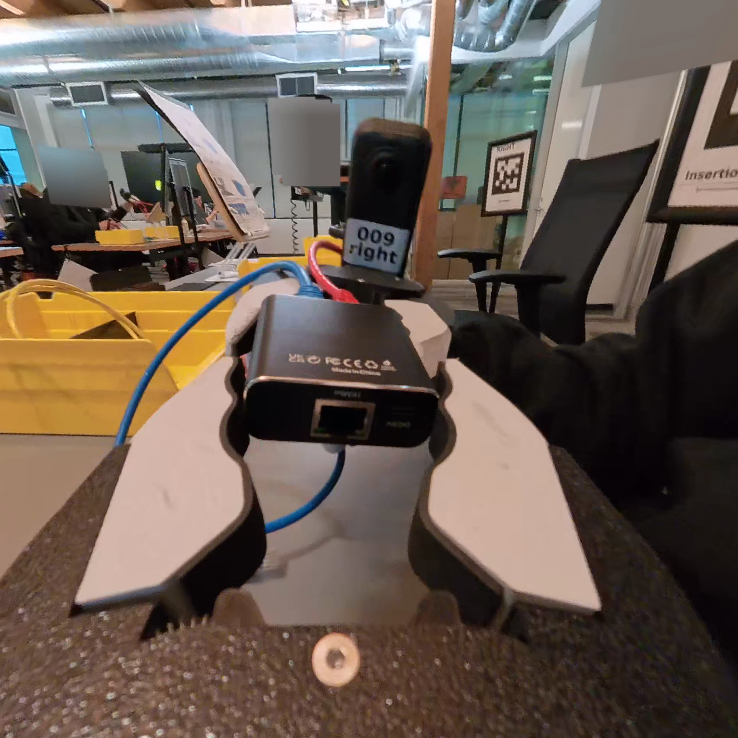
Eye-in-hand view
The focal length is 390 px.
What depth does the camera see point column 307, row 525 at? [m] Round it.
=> 0.26 metres.
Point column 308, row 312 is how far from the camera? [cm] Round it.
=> 13 centimetres.
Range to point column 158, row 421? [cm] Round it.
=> 9 centimetres.
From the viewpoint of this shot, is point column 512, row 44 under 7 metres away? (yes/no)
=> Yes.
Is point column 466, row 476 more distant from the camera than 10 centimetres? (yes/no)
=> No.
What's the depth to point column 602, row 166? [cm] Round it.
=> 127 centimetres.
